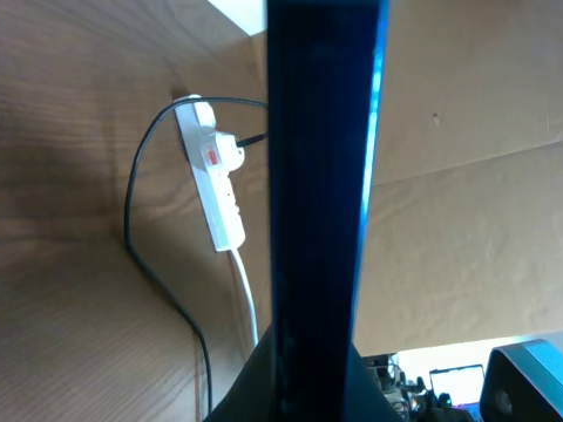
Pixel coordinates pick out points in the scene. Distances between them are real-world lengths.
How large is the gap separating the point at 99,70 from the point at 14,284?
22.2cm

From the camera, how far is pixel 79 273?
305 millimetres

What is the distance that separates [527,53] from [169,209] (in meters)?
0.774

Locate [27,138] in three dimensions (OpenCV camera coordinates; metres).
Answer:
(-0.184, -0.053, 0.289)

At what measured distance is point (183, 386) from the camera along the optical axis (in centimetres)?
39.2

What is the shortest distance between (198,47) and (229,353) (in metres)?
0.474

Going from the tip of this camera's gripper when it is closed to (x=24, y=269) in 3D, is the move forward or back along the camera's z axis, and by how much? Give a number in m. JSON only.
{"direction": "forward", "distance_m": 0.168}

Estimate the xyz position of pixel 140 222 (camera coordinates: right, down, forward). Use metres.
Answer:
(-0.139, 0.011, 0.387)

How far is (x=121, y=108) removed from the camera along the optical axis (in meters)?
0.401

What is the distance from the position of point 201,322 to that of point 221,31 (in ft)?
1.860

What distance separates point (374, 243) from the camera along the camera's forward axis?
910 mm

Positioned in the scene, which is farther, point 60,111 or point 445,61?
point 445,61

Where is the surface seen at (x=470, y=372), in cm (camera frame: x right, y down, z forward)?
(140.4, 119.6, 271.4)

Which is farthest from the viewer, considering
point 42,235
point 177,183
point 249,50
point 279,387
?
point 249,50

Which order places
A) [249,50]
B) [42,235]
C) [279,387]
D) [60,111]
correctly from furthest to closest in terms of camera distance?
[249,50] → [60,111] → [42,235] → [279,387]

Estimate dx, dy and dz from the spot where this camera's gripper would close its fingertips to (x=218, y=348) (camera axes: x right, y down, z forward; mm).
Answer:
(-82, 135, 376)

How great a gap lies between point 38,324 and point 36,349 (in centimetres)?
1.6

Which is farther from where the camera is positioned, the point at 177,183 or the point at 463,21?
the point at 463,21

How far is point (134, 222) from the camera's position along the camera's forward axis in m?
0.380

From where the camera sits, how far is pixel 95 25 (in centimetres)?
39.1

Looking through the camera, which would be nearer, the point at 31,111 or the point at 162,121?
the point at 31,111

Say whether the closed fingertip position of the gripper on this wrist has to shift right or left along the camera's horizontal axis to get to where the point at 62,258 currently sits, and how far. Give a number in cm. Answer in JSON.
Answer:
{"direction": "left", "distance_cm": 16.8}

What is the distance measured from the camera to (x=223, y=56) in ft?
2.395

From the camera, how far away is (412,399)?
2.347 metres

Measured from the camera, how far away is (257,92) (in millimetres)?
894

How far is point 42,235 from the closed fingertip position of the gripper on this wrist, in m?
0.257

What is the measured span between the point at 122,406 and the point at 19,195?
18.1 centimetres
